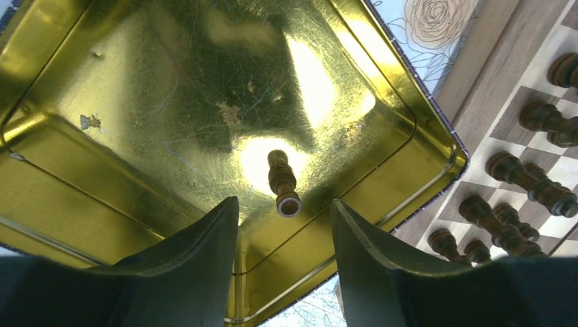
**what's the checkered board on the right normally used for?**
Playing chess

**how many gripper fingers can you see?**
Two

**Find the real distance, not the image one, between the gold tray at [135, 82] and point [24, 101].**
52 mm.

**What's the camera depth reading for the gold tray at [135, 82]?**
142 mm.

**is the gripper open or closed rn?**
The gripper is open.

**I'd like the distance from the camera to point [211, 56].**
141 mm.

